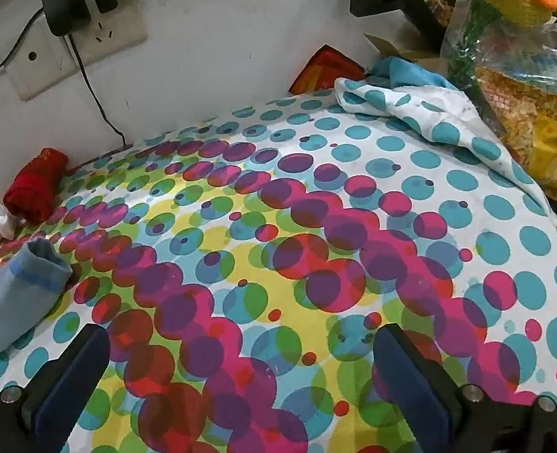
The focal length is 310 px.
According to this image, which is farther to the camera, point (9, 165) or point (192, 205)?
point (9, 165)

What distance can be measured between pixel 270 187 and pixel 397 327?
0.480 ft

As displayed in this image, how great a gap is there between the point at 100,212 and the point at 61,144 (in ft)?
0.491

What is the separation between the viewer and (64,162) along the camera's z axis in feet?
1.005

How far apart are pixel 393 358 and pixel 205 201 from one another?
0.175 metres

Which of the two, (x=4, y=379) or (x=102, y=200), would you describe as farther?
(x=102, y=200)

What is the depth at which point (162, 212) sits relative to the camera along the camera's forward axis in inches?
9.08

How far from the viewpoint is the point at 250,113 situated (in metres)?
0.327

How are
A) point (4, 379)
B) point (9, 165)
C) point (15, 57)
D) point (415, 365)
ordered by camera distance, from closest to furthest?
point (415, 365), point (4, 379), point (15, 57), point (9, 165)

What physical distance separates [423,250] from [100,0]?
34.2 centimetres

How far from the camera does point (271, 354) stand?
136 millimetres

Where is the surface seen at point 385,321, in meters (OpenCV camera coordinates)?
(0.051, 0.044, 0.137)

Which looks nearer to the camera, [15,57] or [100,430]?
[100,430]

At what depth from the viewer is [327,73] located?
32.3cm

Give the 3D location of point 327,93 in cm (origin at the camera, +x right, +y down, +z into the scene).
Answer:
(5.9, -15.2, 33.5)

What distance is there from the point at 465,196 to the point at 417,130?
0.246 feet

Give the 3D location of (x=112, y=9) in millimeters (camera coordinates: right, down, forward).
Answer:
(-156, -220, 224)

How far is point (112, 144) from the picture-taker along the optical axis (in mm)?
330

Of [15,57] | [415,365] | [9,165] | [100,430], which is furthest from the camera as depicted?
[9,165]

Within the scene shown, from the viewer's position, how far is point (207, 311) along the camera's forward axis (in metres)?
0.160

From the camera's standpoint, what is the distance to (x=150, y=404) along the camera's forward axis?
12.4 centimetres

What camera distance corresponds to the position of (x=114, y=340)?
153mm

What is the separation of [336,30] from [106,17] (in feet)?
0.821
